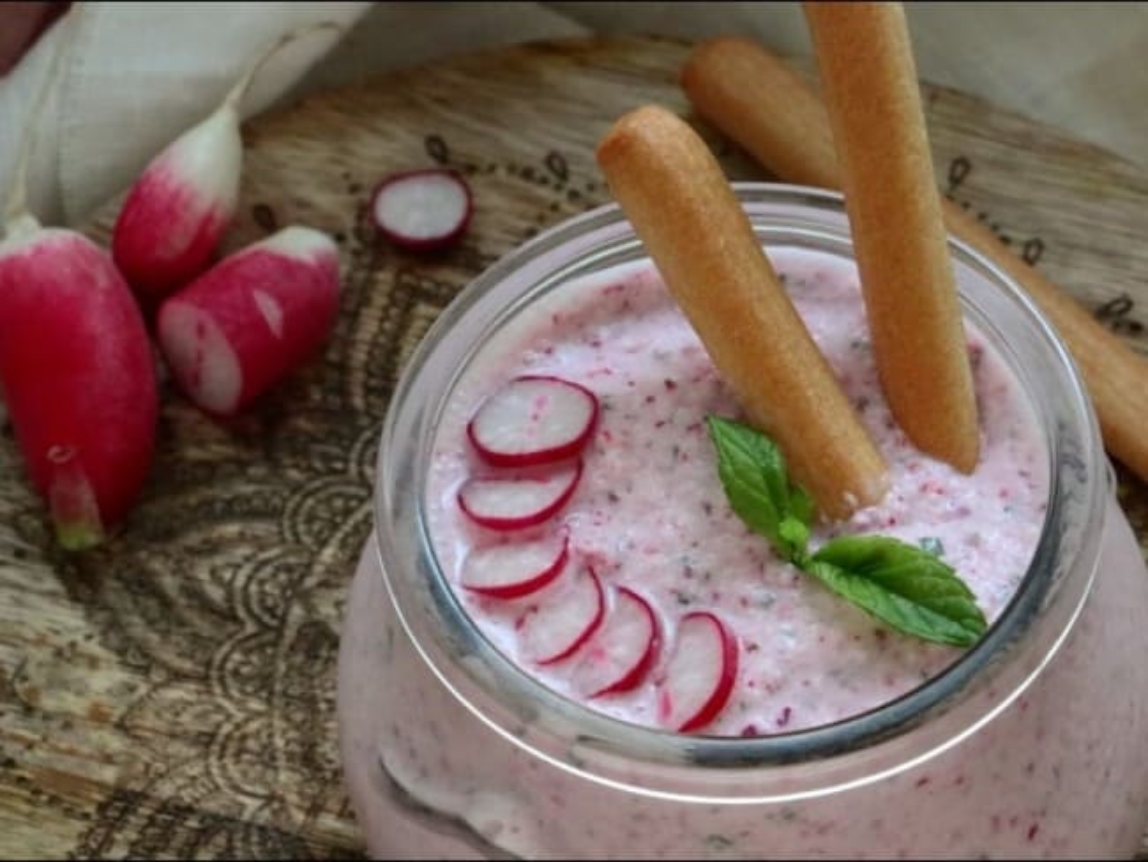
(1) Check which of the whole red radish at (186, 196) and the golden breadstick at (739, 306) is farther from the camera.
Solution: The whole red radish
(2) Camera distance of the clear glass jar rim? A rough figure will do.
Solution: Approximately 359mm
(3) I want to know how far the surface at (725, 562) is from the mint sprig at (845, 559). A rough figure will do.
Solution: Approximately 17mm
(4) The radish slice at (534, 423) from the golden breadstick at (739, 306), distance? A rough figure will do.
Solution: Approximately 32mm
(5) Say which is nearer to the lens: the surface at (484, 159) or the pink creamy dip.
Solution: The pink creamy dip
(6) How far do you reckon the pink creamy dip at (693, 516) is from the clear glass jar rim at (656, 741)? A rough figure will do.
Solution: Approximately 38mm
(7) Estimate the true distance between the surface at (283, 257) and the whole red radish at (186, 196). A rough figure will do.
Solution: Approximately 20mm
